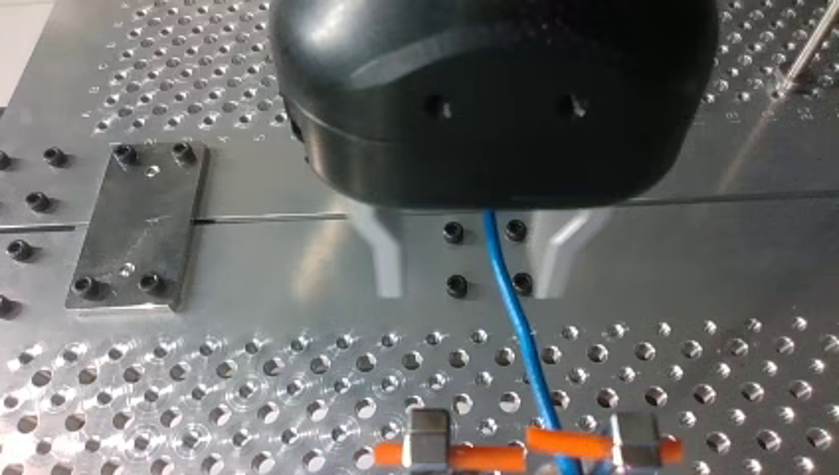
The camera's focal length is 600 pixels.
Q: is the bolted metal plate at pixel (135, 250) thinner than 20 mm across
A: nope
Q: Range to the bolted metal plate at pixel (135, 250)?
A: roughly 11.4 in
